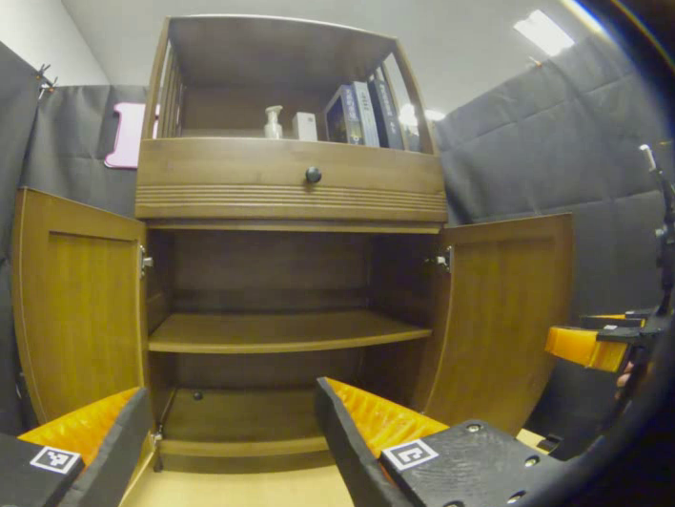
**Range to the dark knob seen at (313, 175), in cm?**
49.0

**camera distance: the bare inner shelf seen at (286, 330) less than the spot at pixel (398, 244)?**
Yes.

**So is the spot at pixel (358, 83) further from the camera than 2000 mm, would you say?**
No.

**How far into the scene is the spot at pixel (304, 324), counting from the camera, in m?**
0.660

